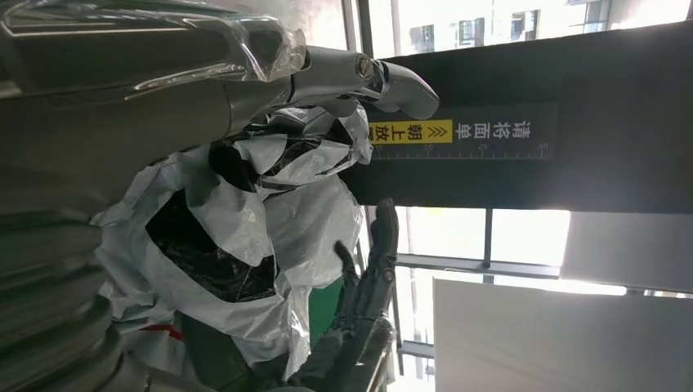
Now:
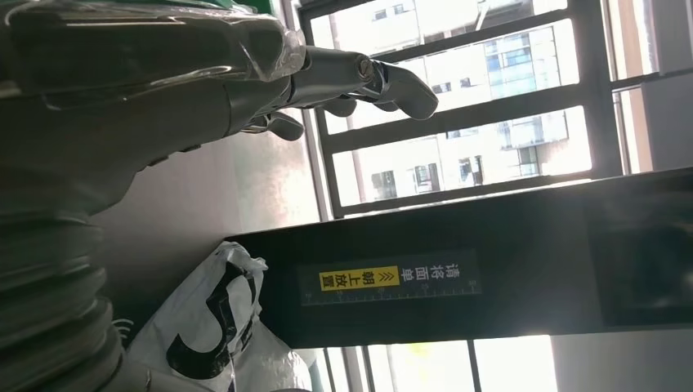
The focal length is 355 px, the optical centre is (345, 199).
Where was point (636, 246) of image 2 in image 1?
out of view
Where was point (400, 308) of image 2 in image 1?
[449, 169]
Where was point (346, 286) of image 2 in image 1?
[388, 140]
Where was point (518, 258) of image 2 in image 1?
[613, 118]
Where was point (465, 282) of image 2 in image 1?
[534, 144]
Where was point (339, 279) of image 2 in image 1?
[380, 132]
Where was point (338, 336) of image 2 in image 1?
[376, 195]
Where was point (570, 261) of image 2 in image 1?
[686, 126]
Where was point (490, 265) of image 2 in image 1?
[572, 126]
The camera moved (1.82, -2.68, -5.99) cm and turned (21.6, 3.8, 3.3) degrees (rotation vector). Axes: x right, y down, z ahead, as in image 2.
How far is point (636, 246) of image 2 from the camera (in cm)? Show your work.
In image 1: out of view, so can't triangulate
Depth ≈ 34.0 cm
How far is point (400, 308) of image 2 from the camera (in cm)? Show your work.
In image 1: (449, 169)
Lens distortion: small
With the camera's turn undone = (449, 169) rotated by (-21.6, -3.8, -3.3) degrees = (429, 300)
Shift in x = 429 - 400 = 29 px
Pixels from centre = 429 - 345 = 84 px
Depth = (focal length * move right - pixels from centre * move ahead) / shift = (355 * 1.82 - 84 * (-5.99)) / 29 = (646.1 - (-503.16)) / 29 = 1149.26 / 29 = 39.6 cm
